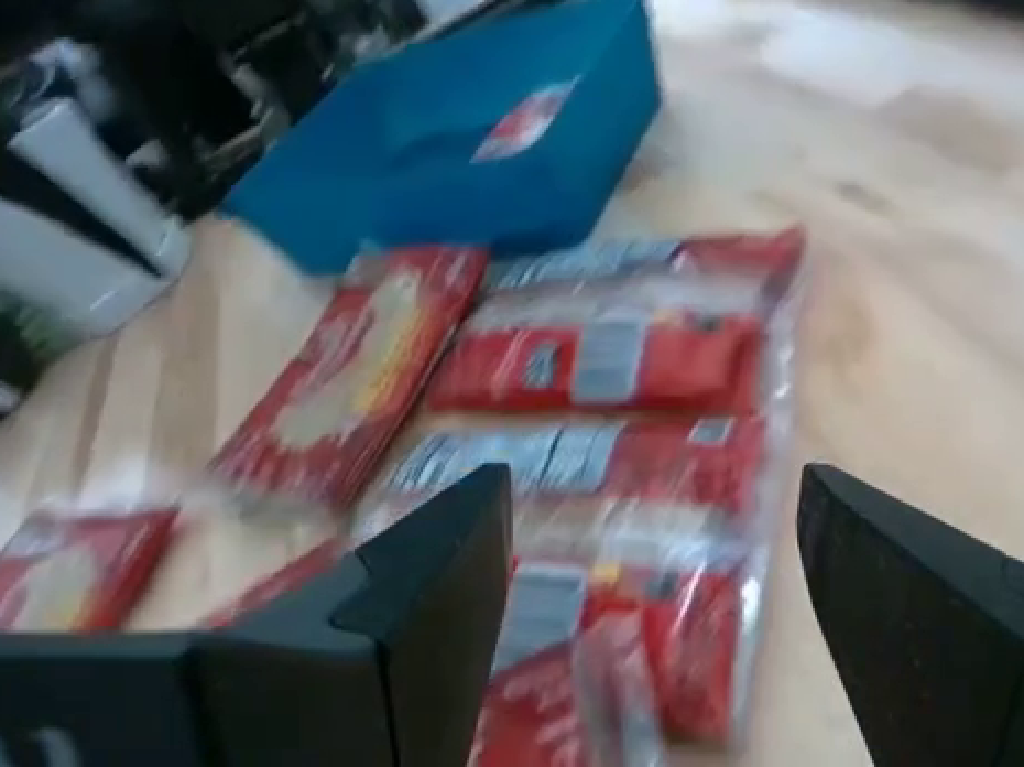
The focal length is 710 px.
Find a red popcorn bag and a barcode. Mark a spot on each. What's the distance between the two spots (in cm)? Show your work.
Red popcorn bag: at (298, 459), depth ≈ 31.2 cm
Barcode: at (615, 338), depth ≈ 28.5 cm
Difference across the image ≈ 14.8 cm
Depth difference = 31.2 − 28.5 = 2.7 cm
Total distance = √(difference across the image² + depth difference²) = √(14.8² + 2.7²) = 15.0 cm
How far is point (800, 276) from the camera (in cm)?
29.9
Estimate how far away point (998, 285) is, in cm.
25.9
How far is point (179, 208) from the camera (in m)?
0.69
